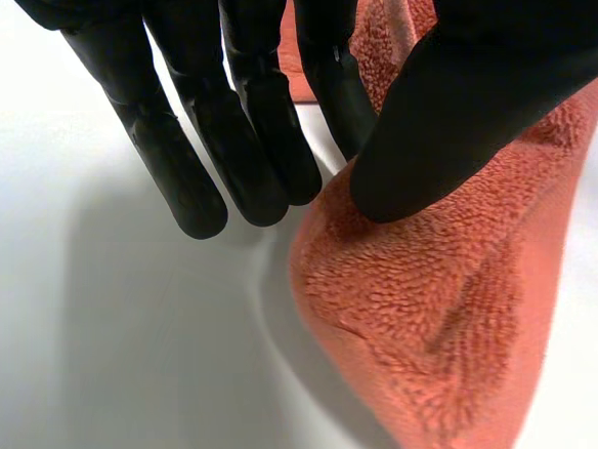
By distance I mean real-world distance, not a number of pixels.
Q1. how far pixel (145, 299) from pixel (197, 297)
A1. 2 centimetres

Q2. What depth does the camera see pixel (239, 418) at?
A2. 17 centimetres

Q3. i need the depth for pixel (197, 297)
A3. 19 centimetres

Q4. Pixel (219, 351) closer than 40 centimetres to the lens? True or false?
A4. True

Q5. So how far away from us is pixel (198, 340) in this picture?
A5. 18 centimetres

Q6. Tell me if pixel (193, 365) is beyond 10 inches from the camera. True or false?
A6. False

